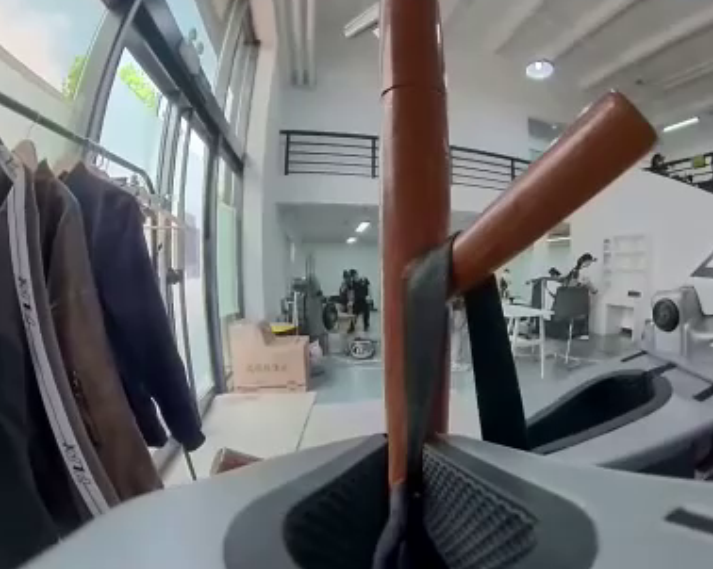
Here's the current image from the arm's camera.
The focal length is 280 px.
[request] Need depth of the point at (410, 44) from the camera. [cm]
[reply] 11cm
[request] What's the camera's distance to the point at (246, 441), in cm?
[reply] 179cm
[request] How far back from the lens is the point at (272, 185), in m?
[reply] 4.16m
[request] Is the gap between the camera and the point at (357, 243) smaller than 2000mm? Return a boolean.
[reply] false
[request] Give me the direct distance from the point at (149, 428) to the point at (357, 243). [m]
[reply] 4.86m
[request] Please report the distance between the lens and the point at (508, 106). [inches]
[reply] 188in
